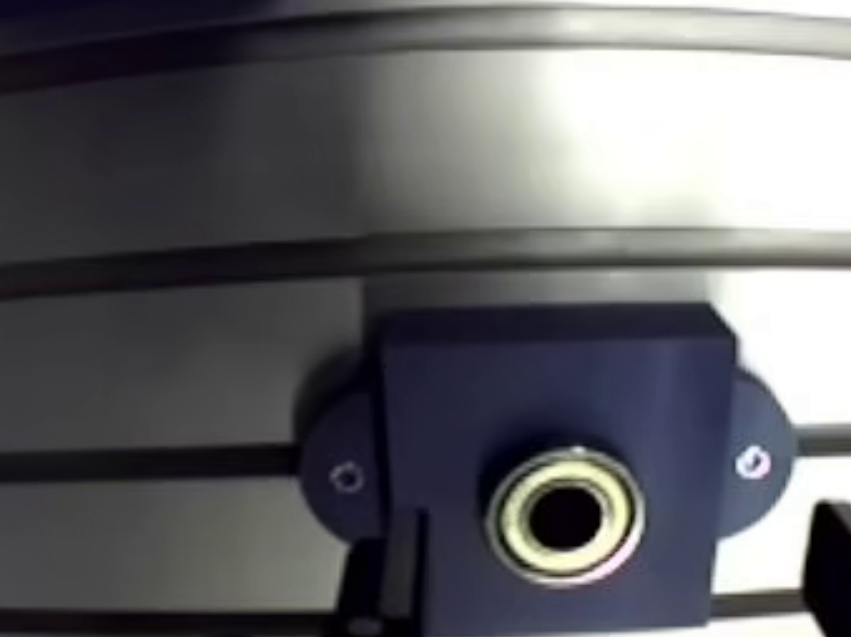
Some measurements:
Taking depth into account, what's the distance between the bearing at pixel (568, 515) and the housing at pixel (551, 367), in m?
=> 0.035
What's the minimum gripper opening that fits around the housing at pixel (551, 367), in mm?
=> 77
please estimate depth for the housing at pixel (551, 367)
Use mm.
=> 197
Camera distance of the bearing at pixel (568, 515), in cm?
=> 21.1
